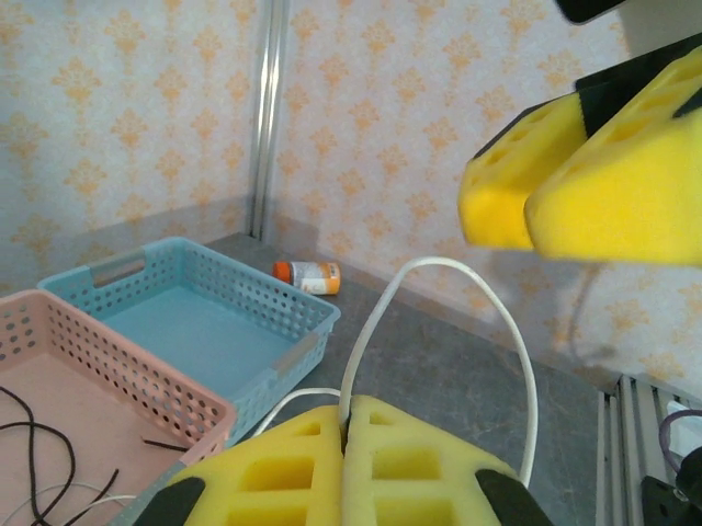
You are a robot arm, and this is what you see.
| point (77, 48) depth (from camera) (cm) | 51.9 |
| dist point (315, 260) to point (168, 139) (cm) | 36.5 |
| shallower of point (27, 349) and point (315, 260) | point (27, 349) |
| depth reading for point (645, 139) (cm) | 8.9 |
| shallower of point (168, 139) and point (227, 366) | point (227, 366) |
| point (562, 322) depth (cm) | 69.7 |
